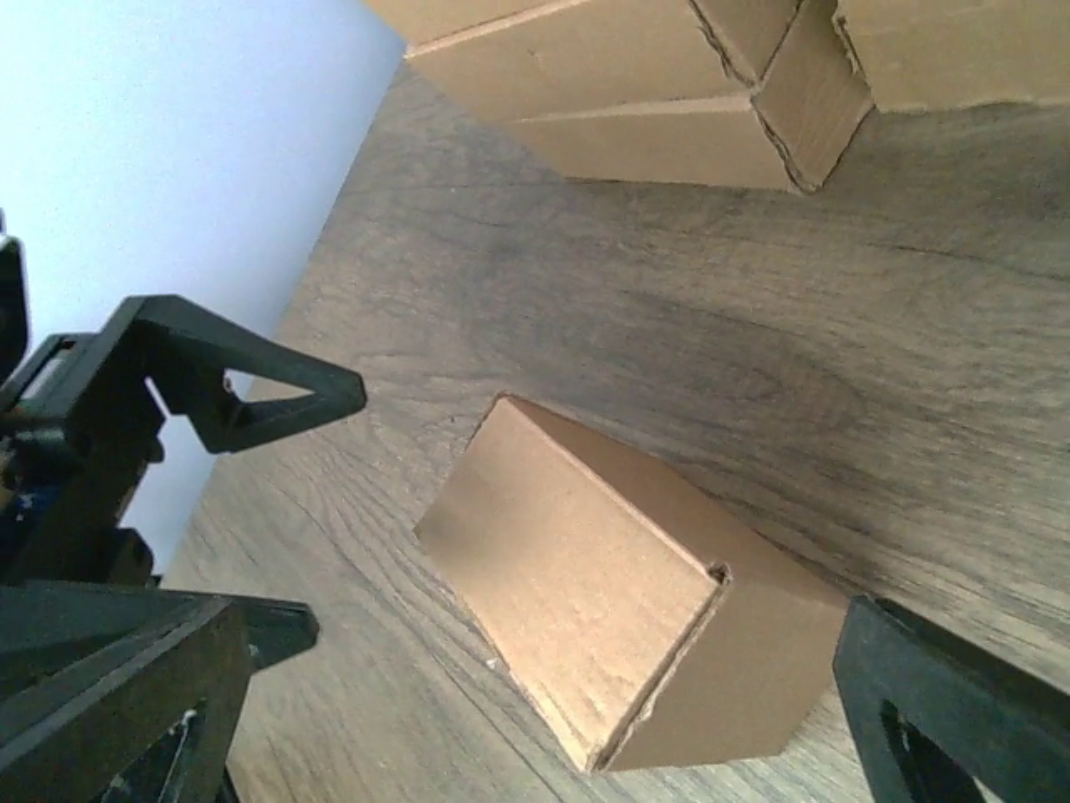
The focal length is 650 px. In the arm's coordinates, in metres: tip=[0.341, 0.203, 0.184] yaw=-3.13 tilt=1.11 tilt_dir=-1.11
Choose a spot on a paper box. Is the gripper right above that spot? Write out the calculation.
Paper box: pixel (577, 54)
Spot straight below the gripper: (900, 702)
Gap right in the image: about -0.036 m
Gap up in the image: about 0.247 m
Image right, in the arm's axes = (cos(yaw), sin(yaw)) = (cos(-3.13), sin(-3.13)) = (-1.000, -0.012)
Image up, in the arm's axes = (-sin(yaw), cos(yaw)) = (0.012, -1.000)
Move = gap right * image right + gap up * image up = -0.036 * (-1.000, -0.012) + 0.247 * (0.012, -1.000) = (0.039, -0.247) m
Goal = tip + move = (0.341, 0.203) + (0.039, -0.247) = (0.380, -0.044) m
Length of the move = sqrt(0.039^2 + (-0.247)^2) = 0.250 m
Lined up (within 0.02 m)? 0.250 >= 0.02, so no
